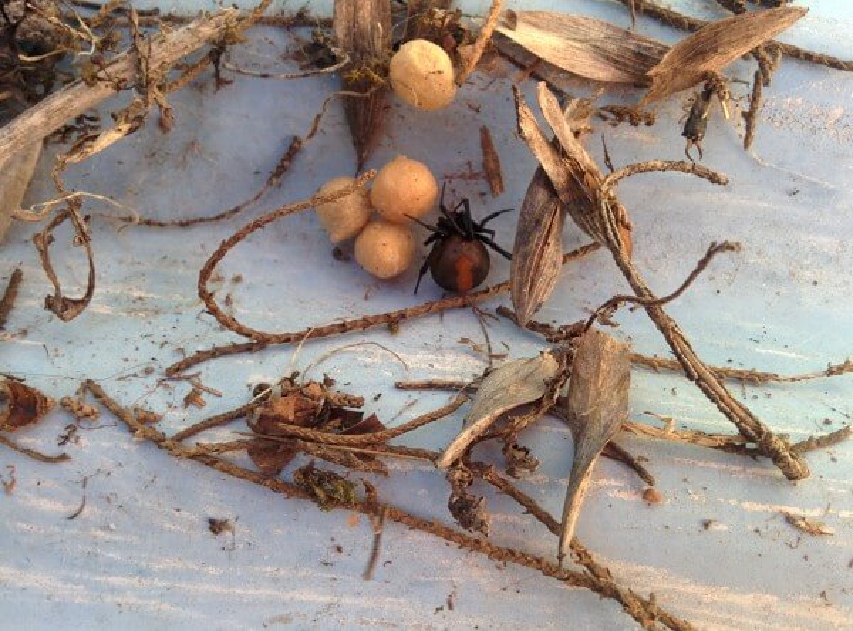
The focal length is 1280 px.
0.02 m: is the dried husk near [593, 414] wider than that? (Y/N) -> N
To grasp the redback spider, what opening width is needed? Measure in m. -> 0.014
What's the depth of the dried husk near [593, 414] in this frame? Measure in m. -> 0.182
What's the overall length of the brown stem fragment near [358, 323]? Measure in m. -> 0.070
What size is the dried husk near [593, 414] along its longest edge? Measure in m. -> 0.032
